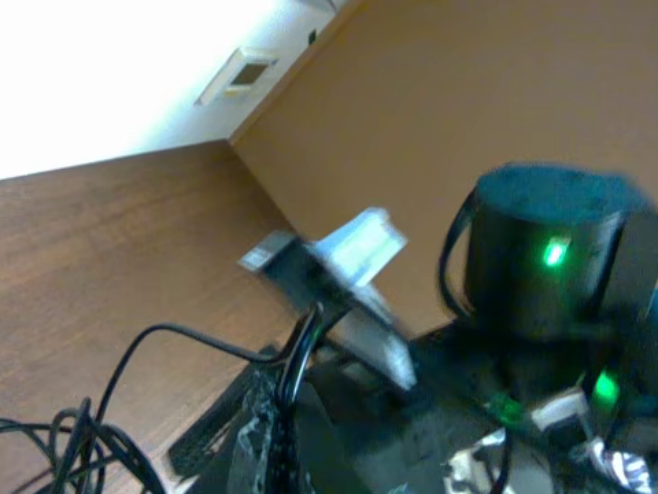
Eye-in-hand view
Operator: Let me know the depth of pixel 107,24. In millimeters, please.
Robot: It's about 475 mm away.
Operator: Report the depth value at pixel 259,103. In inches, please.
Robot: Estimated at 38.5 in.
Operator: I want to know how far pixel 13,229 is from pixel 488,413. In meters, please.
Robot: 0.600 m or so.
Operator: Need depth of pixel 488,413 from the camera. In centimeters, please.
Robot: About 20.2 cm.
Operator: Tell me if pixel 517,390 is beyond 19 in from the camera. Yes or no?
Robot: no
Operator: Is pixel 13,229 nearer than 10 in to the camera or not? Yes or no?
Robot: no
